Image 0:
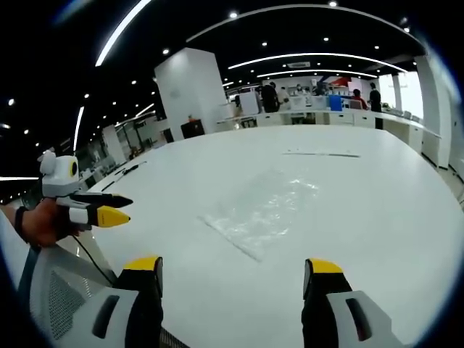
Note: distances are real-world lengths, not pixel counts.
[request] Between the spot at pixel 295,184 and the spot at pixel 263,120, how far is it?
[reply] 206 centimeters.
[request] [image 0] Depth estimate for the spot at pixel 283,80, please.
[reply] 493 centimeters.
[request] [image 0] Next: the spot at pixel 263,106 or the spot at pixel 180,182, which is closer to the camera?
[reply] The spot at pixel 180,182.
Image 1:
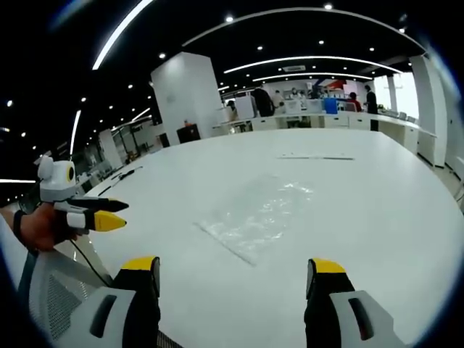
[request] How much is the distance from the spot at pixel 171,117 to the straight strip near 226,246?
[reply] 282 centimeters.
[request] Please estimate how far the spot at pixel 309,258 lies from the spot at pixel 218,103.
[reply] 308 centimeters.
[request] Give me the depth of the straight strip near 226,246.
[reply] 24 centimeters.
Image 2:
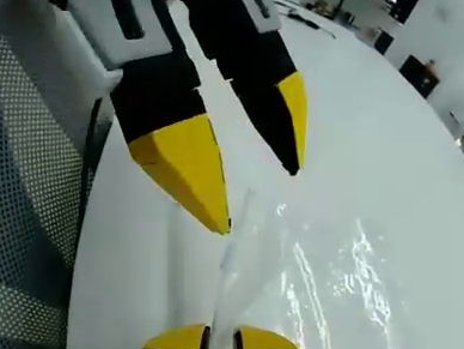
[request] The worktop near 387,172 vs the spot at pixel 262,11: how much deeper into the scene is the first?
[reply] 23 centimeters.
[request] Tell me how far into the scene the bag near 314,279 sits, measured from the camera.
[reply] 18 centimeters.
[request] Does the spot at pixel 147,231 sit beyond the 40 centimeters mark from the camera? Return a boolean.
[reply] False
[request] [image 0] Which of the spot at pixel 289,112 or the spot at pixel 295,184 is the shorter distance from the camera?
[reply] The spot at pixel 295,184.
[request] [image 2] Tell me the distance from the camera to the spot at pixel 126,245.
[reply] 16 centimeters.
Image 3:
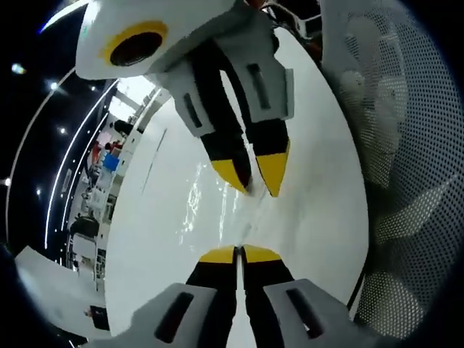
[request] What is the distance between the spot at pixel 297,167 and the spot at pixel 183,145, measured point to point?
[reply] 33 centimeters.
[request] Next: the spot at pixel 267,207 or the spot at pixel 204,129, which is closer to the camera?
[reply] The spot at pixel 204,129.
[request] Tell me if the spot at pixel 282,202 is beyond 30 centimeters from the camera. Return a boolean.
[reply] False
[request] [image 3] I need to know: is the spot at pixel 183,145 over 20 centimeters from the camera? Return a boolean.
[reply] True
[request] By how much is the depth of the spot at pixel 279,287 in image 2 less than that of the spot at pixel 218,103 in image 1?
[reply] 253 centimeters.
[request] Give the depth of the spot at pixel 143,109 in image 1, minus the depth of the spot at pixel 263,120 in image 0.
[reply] 220 centimeters.
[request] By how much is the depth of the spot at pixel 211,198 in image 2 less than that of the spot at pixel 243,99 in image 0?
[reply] 202 centimeters.
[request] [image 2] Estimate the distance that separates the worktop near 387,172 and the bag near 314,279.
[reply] 24 centimeters.
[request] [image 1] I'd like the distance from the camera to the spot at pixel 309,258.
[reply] 18 centimeters.
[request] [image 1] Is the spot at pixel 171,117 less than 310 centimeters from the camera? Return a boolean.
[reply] True
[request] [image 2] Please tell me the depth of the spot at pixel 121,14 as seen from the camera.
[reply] 7 centimeters.
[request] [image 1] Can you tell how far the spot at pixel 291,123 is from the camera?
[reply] 358 centimeters.
